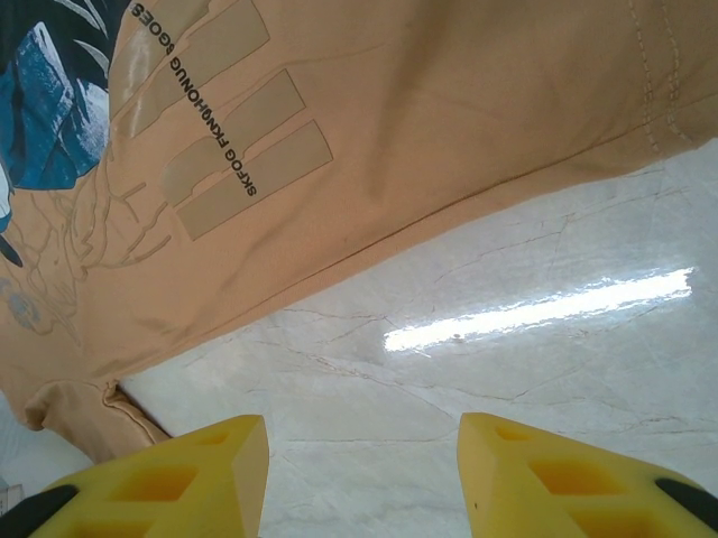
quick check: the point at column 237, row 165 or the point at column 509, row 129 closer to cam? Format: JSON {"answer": "point at column 509, row 129"}
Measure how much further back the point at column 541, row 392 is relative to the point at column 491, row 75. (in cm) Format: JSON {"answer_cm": 3.9}
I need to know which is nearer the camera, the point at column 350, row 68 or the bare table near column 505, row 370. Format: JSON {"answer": "point at column 350, row 68"}
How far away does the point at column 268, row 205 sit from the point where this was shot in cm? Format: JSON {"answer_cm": 19.6}
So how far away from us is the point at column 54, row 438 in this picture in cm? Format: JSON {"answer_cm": 45.1}
